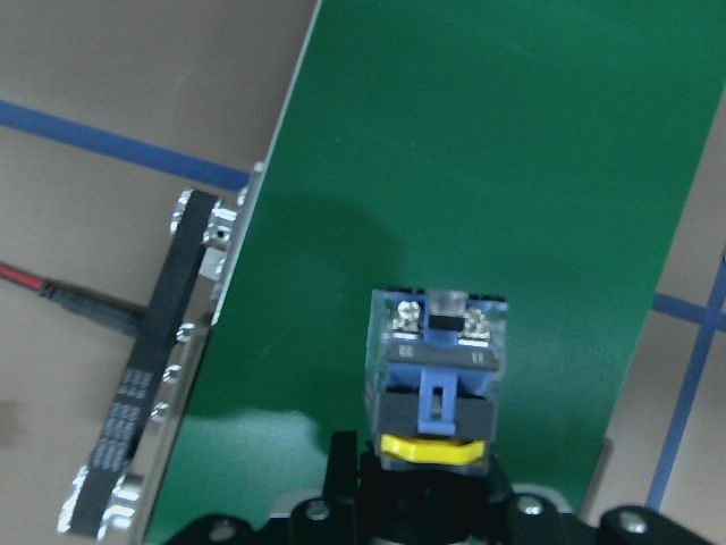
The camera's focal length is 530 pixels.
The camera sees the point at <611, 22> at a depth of 183 millimeters.
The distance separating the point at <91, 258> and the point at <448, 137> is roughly 162 millimeters.
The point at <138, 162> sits 231 millimeters from the camera.
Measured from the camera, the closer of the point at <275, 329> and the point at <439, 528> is the point at <439, 528>.
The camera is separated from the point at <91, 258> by 231 millimeters.
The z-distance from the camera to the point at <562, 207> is 185 millimeters.
